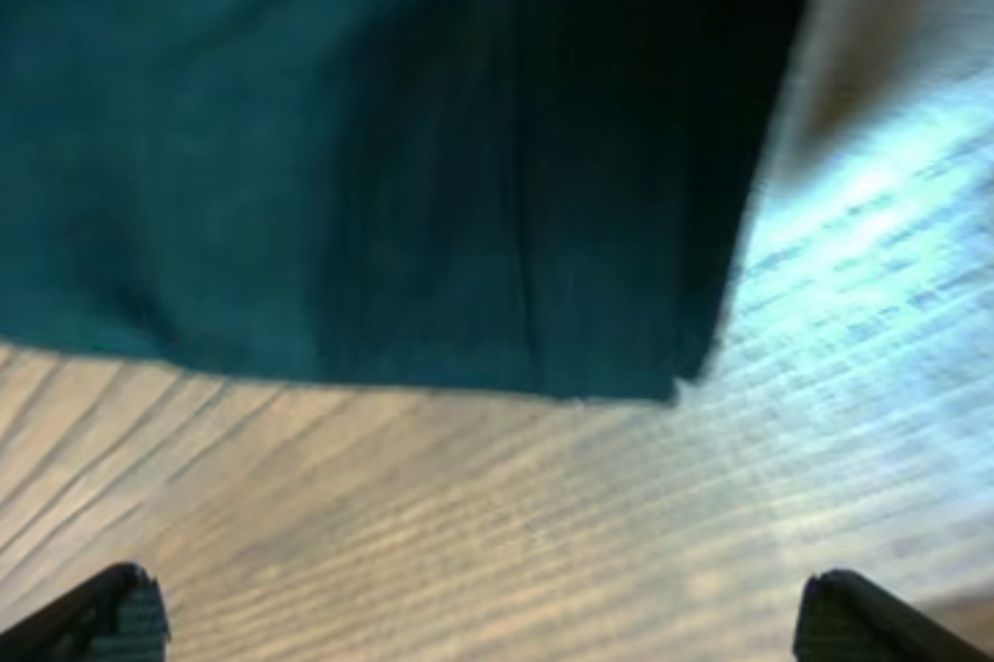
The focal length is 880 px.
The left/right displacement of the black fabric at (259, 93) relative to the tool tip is 3 cm to the left.
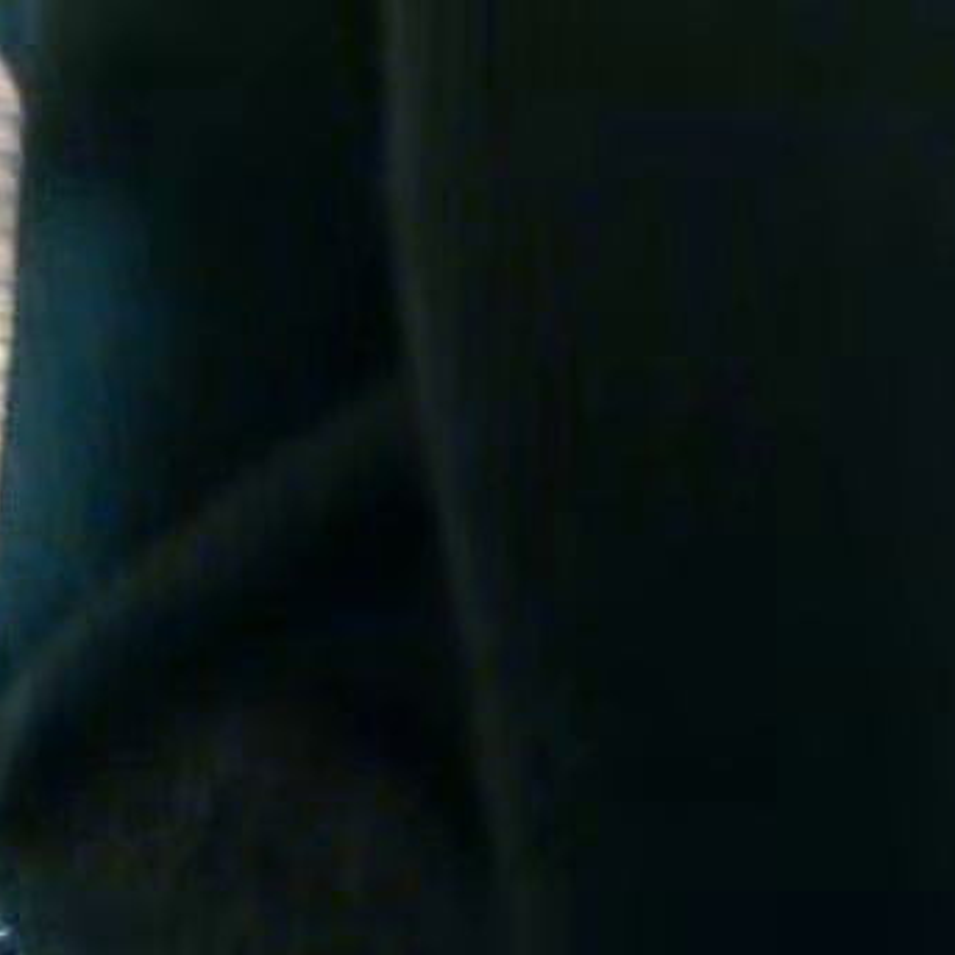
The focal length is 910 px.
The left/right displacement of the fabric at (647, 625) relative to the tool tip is 2 cm to the right.
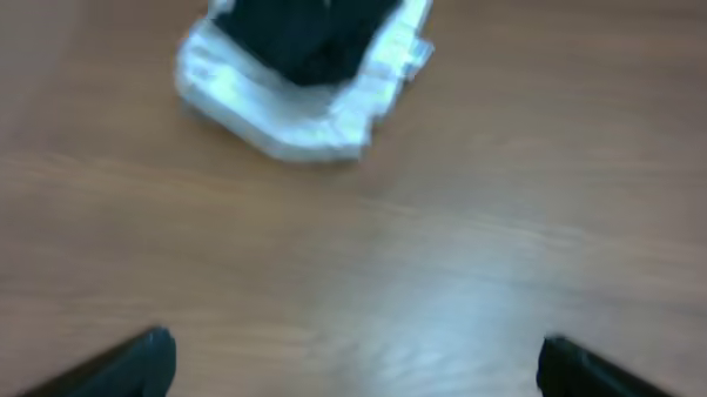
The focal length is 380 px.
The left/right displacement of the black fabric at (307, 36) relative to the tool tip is 5 cm to the left.
